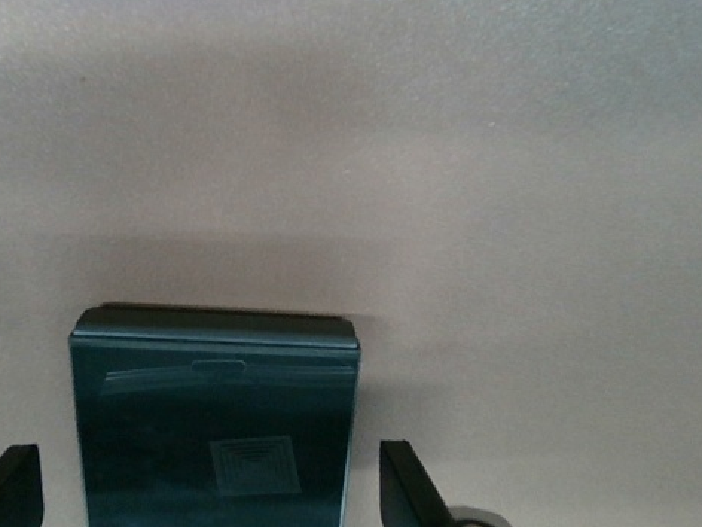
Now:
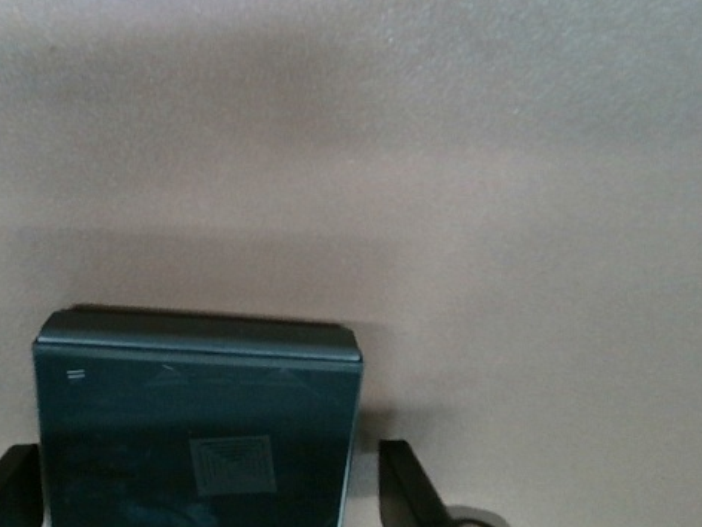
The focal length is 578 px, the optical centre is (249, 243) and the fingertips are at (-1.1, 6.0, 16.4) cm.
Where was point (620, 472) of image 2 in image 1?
[603, 449]
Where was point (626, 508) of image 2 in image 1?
[610, 482]
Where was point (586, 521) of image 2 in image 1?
[573, 496]
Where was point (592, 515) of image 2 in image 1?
[579, 490]
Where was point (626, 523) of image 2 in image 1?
[610, 496]
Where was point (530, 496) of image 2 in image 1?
[519, 470]
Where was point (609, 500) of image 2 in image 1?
[593, 475]
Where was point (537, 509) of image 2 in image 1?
[527, 484]
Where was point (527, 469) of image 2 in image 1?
[516, 447]
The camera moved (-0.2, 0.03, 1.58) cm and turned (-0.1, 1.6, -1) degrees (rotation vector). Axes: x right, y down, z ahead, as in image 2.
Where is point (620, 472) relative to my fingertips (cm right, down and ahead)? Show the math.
In image 1: (603, 449)
Lens distortion: small
Without the rotation = (603, 449) rotated by (0.1, -1.6, 1) degrees = (577, 450)
Parallax in x = 577 - 620 = -43 px
Pixels from centre = 577 - 249 = 328 px
Depth = (focal length * move right - pixels from centre * move ahead) / parallax = (578 * (-0.2) - 328 * 1.58) / (-43) = (-115.6 - 518.24) / (-43) = -633.84 / (-43) = 14.7 cm
Right of the camera ≈ 9.6 cm
Down from the camera ≈ 5.9 cm
Offset = (right, down, depth) - fingertips = (9.6, 5.9, 14.7) - (-1.1, 6.0, 16.4) = (10.7, -0.1, -1.7) cm
Would closing now pinch that exact spot? no
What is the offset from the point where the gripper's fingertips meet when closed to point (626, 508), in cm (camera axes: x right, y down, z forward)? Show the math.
In image 1: (610, 482)
Lens distortion: small
Without the rotation = (610, 482) rotated by (0.1, -1.6, 1) degrees = (584, 483)
Parallax in x = 584 - 626 = -42 px
Pixels from centre = 584 - 249 = 335 px
Depth = (focal length * move right - pixels from centre * move ahead) / parallax = (578 * (-0.2) - 335 * 1.58) / (-42) = (-115.6 - 529.3) / (-42) = -644.9 / (-42) = 15.4 cm
Right of the camera ≈ 10.2 cm
Down from the camera ≈ 7.2 cm
Offset = (right, down, depth) - fingertips = (10.2, 7.2, 15.4) - (-1.1, 6.0, 16.4) = (11.3, 1.2, -1.0) cm
Would closing now pinch that exact spot? no
